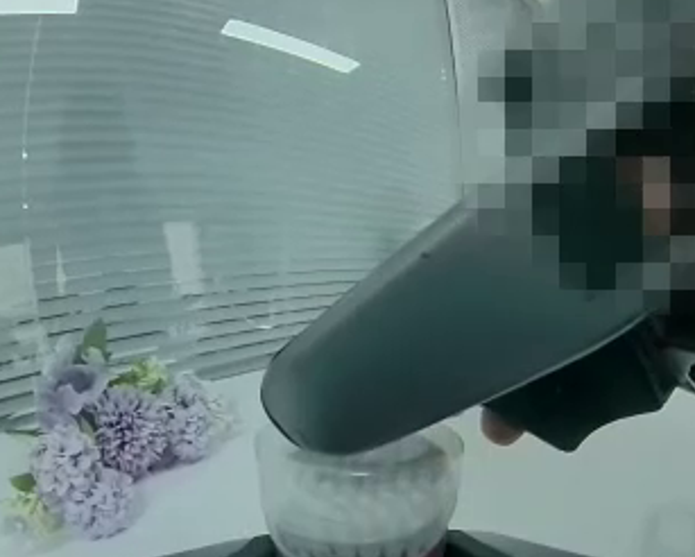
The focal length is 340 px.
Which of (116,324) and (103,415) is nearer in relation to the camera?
(103,415)

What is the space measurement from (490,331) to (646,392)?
8.9cm

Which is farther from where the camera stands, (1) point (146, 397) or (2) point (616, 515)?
(1) point (146, 397)

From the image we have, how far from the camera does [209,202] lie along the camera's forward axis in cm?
48.7

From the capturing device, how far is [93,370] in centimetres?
20.5

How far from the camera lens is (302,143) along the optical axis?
58.8cm

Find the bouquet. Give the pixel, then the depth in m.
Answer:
(112, 444), 0.179 m

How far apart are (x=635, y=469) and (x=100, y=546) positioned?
372mm

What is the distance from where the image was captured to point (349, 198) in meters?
0.65

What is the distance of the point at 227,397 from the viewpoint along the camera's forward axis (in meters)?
0.28

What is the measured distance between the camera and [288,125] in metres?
0.57

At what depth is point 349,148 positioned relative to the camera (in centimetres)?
65.1

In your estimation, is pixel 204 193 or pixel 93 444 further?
pixel 204 193

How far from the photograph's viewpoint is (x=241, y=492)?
0.621 feet

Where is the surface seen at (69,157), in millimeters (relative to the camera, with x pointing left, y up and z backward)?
(341, 171, -367)

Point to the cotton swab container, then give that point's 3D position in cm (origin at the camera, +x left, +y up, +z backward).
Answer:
(358, 521), at (-0.2, -4.9, -5.8)

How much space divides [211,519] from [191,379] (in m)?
0.12

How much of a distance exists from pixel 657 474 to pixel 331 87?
718 mm

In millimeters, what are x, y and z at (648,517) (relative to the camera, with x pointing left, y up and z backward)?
(-190, -133, -134)
